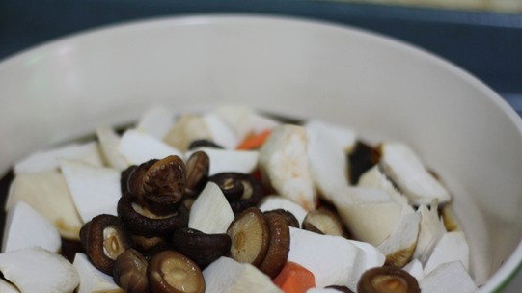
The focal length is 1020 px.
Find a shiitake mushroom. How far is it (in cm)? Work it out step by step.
Location: (276, 245)
Edge pixels: (272, 278), (279, 214)
Apparent size = √((279 - 272)² + (278 - 214)²) = 64 px
True size ≈ 3.1 cm
Depth = focal length × true size / apparent size = 1020 × 3.1 / 64 = 49.4 cm
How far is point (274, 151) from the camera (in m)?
0.563
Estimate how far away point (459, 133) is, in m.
0.610
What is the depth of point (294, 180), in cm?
56.2
